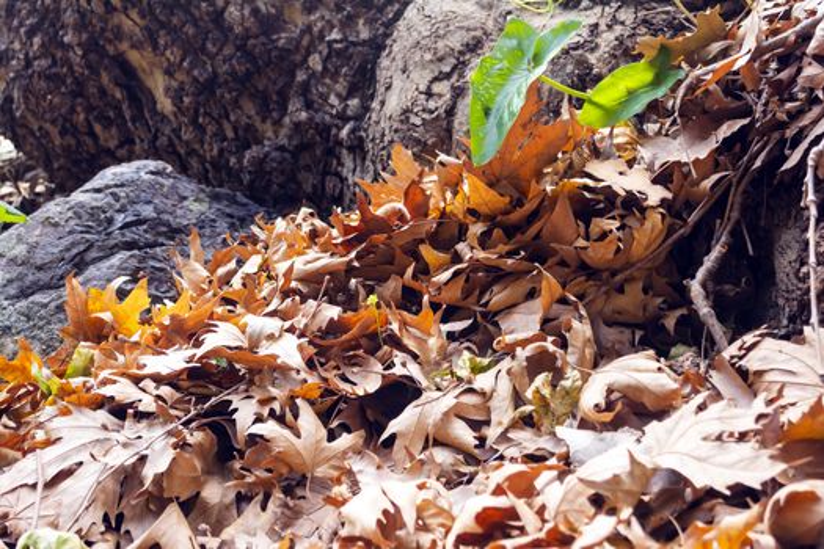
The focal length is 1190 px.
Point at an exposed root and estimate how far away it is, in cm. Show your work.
Position in the image: (721, 253)
Opposite edges: (716, 349), (754, 145)
Span in the image = √((754 − 716)² + (349 − 145)²) = 208 px
Actual span ≈ 22.5 cm
Depth = focal length × actual span ÷ span in the image = 1190 × 22.5 ÷ 208 = 128.7 cm
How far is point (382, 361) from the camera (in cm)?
131.6
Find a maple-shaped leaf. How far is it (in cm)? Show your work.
Position in the image: (711, 446)
Opposite edges: (644, 438), (785, 466)
Span in the image = √((785 − 644)² + (466 − 438)²) = 144 px
Actual span ≈ 12.2 cm
Depth = focal length × actual span ÷ span in the image = 1190 × 12.2 ÷ 144 = 100.8 cm
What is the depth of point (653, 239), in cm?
134.0
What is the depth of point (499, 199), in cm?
138.9
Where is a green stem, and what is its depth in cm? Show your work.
Position in the image: (564, 88)
Opposite edges: (539, 77), (589, 98)
Span in the image = √((589 − 539)² + (98 − 77)²) = 54 px
Actual span ≈ 6.1 cm
Depth = focal length × actual span ÷ span in the image = 1190 × 6.1 ÷ 54 = 134.4 cm
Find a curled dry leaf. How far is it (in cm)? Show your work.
Position in the image: (306, 444)
Opposite edges: (248, 430), (357, 449)
Span in the image = √((357 − 248)² + (449 − 430)²) = 111 px
Actual span ≈ 11.0 cm
Depth = focal length × actual span ÷ span in the image = 1190 × 11.0 ÷ 111 = 117.9 cm
